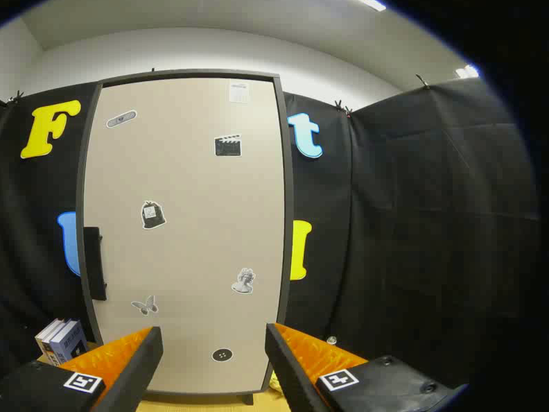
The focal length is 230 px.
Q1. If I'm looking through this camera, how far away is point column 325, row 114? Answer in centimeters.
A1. Roughly 100.7 cm.

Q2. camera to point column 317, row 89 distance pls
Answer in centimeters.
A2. I'd say 110.7 cm.

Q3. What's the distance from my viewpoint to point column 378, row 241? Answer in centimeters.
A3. Depth: 89.6 cm.

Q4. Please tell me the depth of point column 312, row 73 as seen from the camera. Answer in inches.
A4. Somewhere near 44.1 in.

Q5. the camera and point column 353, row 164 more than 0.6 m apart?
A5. yes

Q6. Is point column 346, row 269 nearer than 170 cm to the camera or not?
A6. yes

